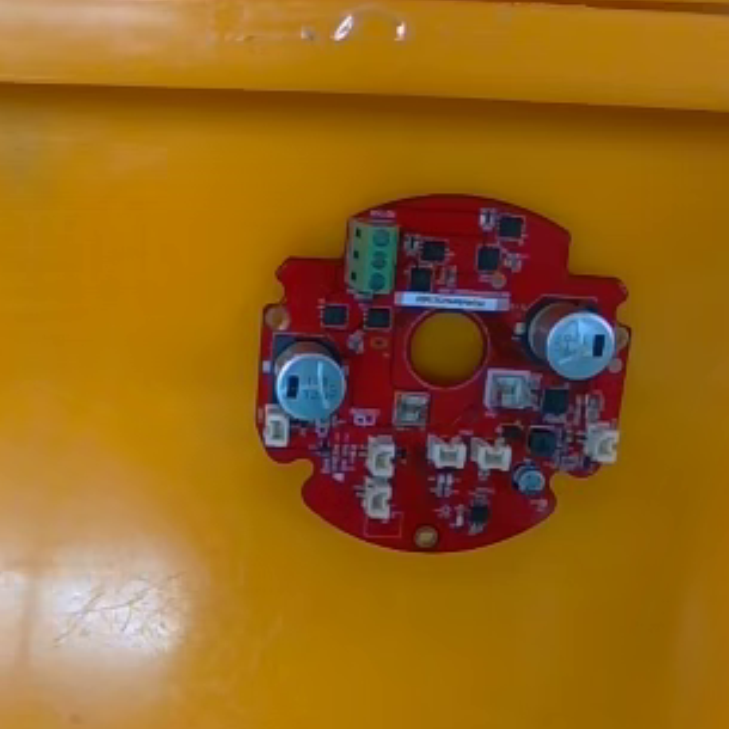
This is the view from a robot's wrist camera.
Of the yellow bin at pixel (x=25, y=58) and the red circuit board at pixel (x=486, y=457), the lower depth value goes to the yellow bin.
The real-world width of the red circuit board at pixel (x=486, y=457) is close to 9 cm.
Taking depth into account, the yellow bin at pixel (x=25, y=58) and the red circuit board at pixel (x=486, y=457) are 15 cm apart.
